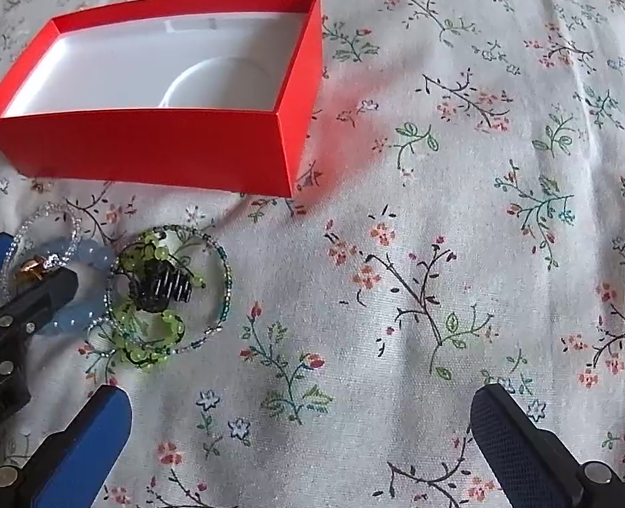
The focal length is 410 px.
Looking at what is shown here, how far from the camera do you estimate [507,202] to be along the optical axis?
17.6 cm

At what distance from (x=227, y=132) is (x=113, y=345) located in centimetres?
10.8

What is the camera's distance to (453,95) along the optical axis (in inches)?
8.02

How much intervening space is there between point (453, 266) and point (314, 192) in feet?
0.233

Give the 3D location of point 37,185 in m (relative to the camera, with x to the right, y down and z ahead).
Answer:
(-0.169, -0.044, 0.206)

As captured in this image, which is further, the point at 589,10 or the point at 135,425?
the point at 589,10

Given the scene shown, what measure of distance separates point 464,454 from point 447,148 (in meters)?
0.140

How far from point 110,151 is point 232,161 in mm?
63

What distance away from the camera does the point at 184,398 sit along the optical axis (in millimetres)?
158

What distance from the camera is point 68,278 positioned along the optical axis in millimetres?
169

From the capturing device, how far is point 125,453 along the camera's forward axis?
0.146 m

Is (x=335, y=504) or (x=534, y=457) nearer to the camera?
(x=534, y=457)

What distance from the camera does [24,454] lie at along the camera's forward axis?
13.8cm

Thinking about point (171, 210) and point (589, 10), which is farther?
point (589, 10)

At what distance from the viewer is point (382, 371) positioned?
6.05 inches

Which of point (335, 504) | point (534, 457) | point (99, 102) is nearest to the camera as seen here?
point (534, 457)

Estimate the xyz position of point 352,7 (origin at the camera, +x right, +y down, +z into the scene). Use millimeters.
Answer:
(28, -168, 238)

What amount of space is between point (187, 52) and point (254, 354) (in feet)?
0.513

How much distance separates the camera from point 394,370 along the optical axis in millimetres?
153

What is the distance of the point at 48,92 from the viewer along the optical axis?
0.617 feet

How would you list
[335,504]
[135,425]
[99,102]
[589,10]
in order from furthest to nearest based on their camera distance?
1. [589,10]
2. [99,102]
3. [135,425]
4. [335,504]

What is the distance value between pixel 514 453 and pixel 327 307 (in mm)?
100

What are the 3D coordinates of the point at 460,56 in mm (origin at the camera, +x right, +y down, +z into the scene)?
(91, -123, 217)
